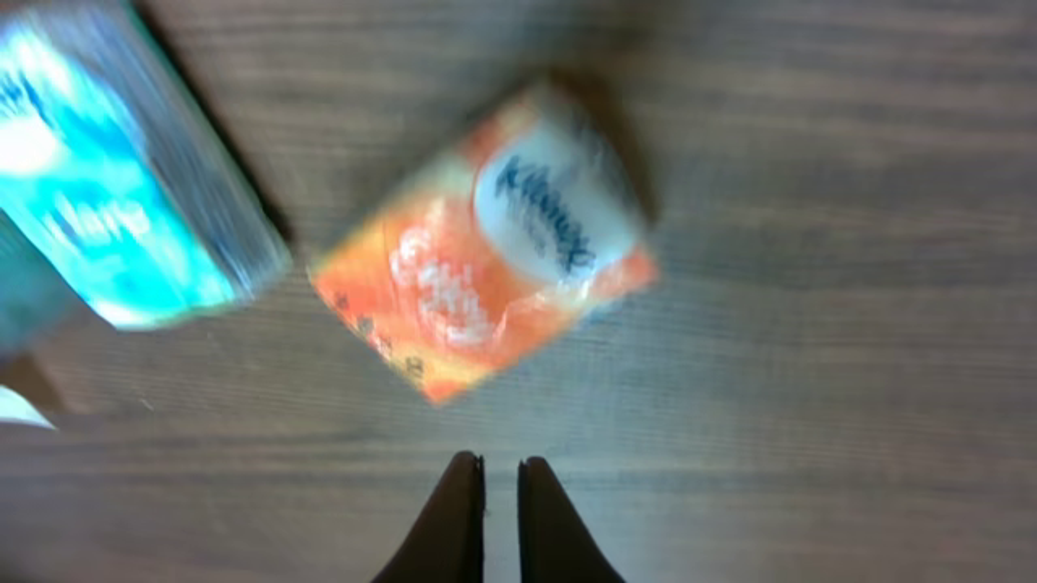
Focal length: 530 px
The orange snack bag is approximately 2.0 inches in width.
A ruler laid along the orange snack bag would read about 2.9 inches.
The teal packet at x=127, y=195 lies at a distance from the orange snack bag at x=498, y=250 of about 3.4 inches.
